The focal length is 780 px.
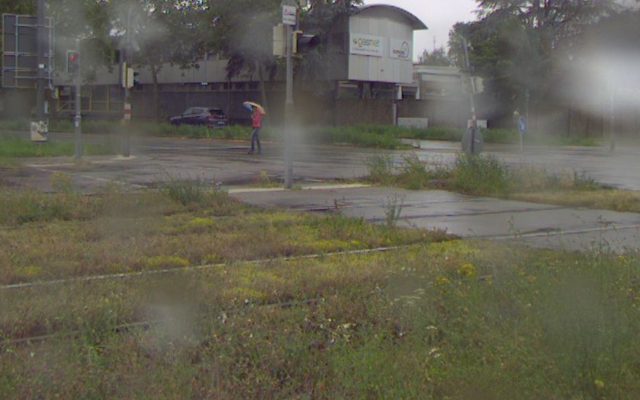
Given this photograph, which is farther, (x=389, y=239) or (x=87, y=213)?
(x=87, y=213)

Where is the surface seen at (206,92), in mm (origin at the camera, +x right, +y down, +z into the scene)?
(-10123, -9134, 68427)

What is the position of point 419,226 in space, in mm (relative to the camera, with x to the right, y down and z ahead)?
(1106, 275, 9321)

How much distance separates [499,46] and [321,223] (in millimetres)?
46665

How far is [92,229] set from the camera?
8619mm

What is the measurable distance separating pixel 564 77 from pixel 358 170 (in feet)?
198

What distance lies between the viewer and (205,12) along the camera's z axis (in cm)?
4930

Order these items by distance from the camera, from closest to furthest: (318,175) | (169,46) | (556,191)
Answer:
(556,191)
(318,175)
(169,46)

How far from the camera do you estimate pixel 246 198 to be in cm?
1208

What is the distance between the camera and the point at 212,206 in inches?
420

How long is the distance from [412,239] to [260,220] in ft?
5.36

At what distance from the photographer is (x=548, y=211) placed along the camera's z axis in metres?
11.6

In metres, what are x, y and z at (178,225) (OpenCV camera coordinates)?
(-1.56, 0.28, 8.57)

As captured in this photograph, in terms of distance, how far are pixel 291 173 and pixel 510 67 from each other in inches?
1592

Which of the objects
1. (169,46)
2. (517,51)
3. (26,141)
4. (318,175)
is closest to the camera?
(318,175)

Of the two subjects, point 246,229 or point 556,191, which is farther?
point 556,191

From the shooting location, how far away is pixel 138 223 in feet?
29.7

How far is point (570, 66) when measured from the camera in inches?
3119

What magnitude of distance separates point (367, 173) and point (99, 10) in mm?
41142

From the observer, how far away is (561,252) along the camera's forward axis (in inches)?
306

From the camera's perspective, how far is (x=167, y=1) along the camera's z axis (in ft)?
174

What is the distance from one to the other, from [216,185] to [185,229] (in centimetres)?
461

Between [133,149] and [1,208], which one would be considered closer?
[1,208]
